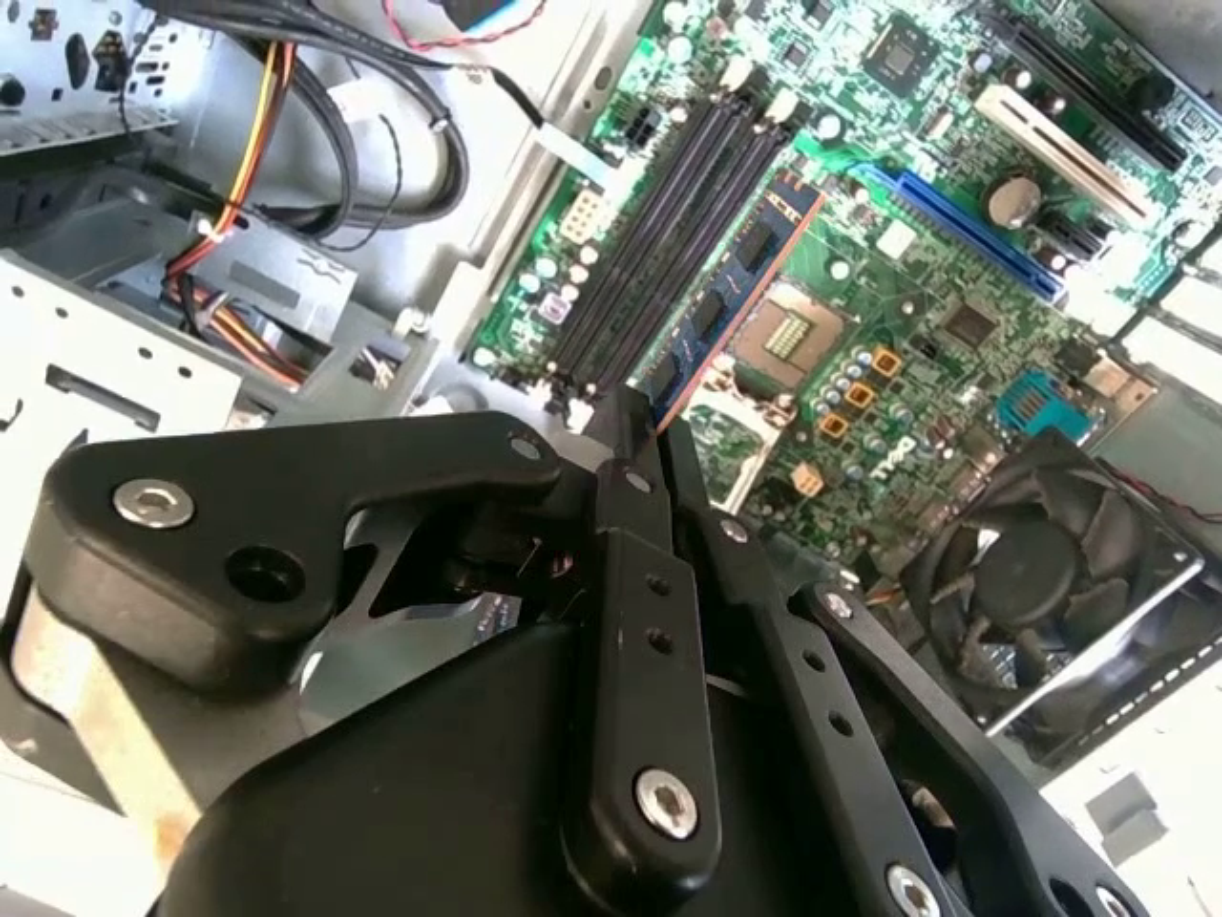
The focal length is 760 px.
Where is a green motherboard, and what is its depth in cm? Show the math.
Location: (875, 333)
Edges: (613, 94), (1154, 390)
Size in the image = √((1154 - 613)² + (390 - 94)²) = 617 px
Real size ≈ 25.3 cm
Distance = focal length · real size / size in the image = 760 · 25.3 / 617 = 31.2 cm
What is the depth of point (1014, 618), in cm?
27.7
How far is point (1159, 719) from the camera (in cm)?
23.6
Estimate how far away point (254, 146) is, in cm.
25.2
